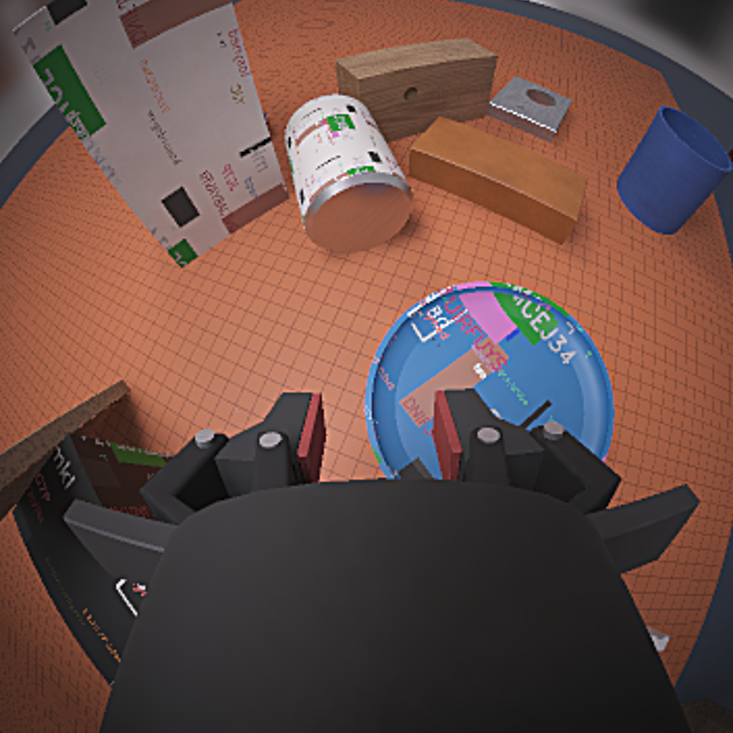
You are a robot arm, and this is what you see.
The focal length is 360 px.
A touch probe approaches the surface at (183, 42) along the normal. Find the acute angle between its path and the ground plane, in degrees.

about 0 degrees

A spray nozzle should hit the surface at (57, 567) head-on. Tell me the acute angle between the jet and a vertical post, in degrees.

about 0 degrees

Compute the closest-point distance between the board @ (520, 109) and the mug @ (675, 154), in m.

about 0.080 m

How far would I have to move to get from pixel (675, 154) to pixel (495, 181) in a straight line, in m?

about 0.166 m

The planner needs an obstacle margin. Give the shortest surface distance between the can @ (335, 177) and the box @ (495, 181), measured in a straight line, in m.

about 0.020 m

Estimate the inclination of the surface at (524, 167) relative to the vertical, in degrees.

about 90 degrees

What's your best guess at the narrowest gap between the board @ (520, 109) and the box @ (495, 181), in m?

about 0.079 m

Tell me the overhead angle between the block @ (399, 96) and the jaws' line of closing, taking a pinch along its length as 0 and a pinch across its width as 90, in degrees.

about 27 degrees

